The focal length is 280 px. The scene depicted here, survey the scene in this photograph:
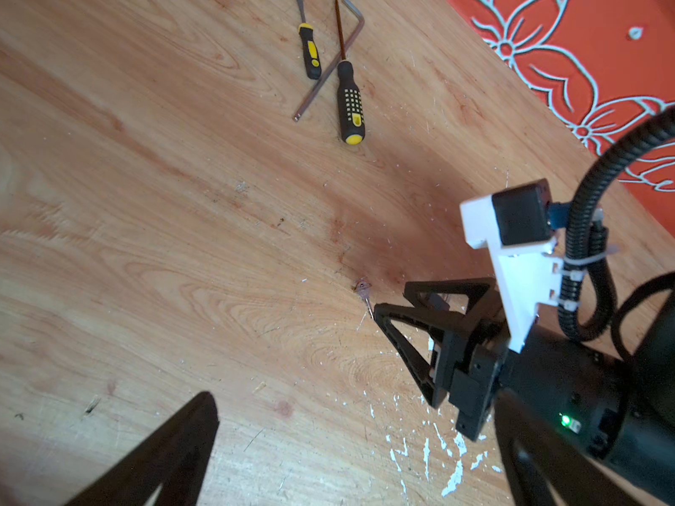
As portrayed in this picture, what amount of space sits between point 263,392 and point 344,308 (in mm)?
103

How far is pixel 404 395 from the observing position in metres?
0.31

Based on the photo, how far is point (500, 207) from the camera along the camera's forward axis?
0.517 ft

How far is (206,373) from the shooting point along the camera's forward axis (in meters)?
0.25

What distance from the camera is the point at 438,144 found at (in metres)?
0.39

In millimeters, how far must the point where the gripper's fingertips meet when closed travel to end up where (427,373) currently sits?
134

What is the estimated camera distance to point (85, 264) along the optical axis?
9.05 inches

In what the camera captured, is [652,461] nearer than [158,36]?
Yes

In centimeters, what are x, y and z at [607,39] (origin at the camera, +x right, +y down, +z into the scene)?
(43.1, -31.8, 41.6)

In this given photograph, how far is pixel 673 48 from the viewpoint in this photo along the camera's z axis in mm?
391

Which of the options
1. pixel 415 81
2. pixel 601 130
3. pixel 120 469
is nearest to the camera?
pixel 120 469

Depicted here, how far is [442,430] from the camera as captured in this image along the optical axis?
321 millimetres

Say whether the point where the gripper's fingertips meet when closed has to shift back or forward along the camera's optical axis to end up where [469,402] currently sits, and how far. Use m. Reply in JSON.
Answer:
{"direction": "forward", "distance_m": 0.075}

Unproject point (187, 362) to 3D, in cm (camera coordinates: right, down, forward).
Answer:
(-12.3, 8.4, 24.4)

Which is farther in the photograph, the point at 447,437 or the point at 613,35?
the point at 613,35

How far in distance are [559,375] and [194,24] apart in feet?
1.36

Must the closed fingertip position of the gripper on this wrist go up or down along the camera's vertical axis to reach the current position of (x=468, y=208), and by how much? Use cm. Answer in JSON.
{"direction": "up", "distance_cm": 7.3}

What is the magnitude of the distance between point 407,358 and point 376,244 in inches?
5.33

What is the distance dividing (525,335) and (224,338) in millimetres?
231

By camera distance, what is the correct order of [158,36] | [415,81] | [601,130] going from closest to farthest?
[158,36] < [415,81] < [601,130]

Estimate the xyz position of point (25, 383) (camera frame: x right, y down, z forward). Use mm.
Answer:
(-212, 83, 209)

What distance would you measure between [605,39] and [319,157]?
0.51 meters

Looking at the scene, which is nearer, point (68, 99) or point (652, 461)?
point (652, 461)

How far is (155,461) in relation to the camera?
0.233 ft

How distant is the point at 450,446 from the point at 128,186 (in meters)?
0.41

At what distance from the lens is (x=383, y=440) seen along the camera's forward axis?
29.5 cm

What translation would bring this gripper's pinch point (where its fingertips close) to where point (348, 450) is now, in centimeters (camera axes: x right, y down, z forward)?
(0.7, 13.1, 18.5)
